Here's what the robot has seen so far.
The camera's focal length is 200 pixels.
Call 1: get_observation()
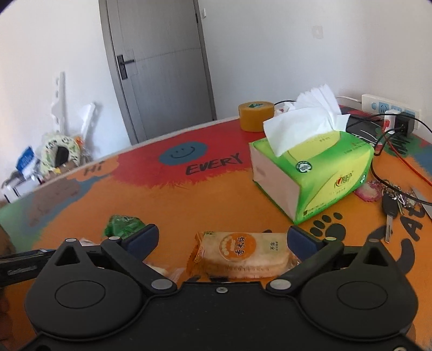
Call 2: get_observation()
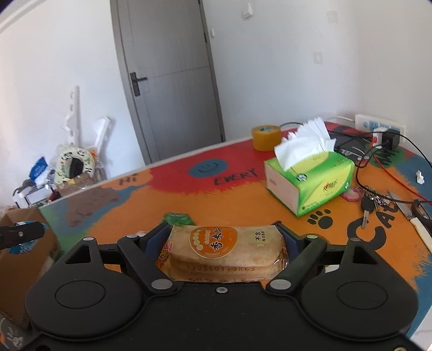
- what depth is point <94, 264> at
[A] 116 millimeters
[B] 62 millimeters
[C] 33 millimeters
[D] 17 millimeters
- [B]
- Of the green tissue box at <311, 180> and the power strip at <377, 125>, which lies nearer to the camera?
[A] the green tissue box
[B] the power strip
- [A]
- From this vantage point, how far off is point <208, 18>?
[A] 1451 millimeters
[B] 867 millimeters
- [A]
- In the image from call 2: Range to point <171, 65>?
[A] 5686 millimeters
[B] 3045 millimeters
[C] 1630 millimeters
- [C]
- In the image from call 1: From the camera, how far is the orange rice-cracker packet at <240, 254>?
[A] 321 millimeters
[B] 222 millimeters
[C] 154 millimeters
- [C]
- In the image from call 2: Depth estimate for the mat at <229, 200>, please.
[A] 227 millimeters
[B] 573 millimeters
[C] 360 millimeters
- [C]
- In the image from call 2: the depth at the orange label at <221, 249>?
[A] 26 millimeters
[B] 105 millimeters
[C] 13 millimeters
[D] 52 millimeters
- [B]
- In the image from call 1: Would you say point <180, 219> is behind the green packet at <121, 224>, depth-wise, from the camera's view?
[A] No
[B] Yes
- [B]
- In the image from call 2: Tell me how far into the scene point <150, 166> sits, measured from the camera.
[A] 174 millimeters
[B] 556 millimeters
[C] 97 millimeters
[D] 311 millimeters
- [B]
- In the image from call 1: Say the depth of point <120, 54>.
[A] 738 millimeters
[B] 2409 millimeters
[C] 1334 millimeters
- [C]
